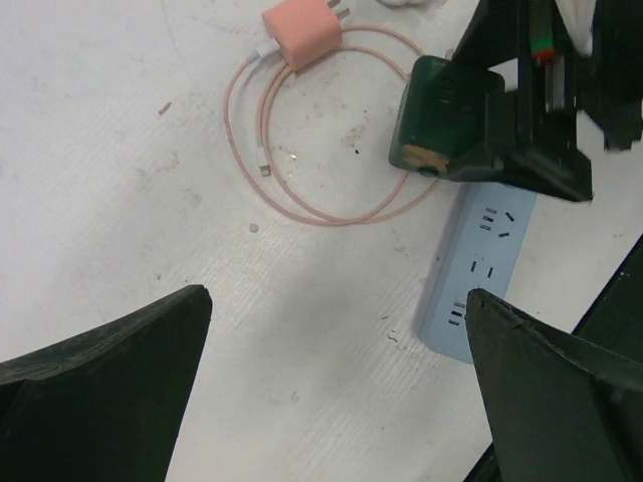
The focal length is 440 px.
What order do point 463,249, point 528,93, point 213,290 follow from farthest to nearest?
point 213,290
point 463,249
point 528,93

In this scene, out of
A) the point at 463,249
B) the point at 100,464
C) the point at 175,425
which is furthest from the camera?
the point at 463,249

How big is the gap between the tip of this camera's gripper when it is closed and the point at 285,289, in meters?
0.175

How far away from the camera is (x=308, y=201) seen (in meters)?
0.325

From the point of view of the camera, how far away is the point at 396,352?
1.044 feet

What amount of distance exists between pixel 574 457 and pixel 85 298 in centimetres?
32.5

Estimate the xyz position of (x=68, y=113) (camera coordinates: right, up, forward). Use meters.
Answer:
(-0.183, 0.092, 0.327)

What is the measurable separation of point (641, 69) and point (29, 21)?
38.8 cm

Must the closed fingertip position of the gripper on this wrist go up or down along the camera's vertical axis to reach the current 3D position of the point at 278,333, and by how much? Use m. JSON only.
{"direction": "down", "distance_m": 0.049}

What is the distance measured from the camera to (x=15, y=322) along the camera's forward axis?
31.8 centimetres

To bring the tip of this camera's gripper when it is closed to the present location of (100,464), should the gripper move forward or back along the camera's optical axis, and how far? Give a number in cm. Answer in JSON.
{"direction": "back", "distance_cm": 6.0}

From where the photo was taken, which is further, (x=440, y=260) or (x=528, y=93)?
(x=440, y=260)

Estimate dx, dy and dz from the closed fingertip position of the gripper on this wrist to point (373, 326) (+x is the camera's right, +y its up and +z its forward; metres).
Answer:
(0.033, -0.045, 0.170)

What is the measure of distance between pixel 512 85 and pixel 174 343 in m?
0.298

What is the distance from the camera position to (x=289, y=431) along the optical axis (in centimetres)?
31.4

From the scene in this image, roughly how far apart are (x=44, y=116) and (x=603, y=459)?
14.94 inches

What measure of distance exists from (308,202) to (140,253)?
127 millimetres

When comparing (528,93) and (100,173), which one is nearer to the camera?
(528,93)

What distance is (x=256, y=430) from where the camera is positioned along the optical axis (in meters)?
0.314

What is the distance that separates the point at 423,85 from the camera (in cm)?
25.1

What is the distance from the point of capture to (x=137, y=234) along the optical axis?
32.2 centimetres

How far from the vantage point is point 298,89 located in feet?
1.083

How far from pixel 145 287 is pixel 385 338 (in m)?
0.178

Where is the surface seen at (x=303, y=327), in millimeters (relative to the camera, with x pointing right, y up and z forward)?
(-12, -64, 319)

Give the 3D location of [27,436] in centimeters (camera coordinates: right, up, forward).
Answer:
(-4.6, -3.0, 7.0)

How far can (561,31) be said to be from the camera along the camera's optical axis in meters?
0.144

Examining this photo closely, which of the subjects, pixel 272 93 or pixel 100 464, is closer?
pixel 100 464
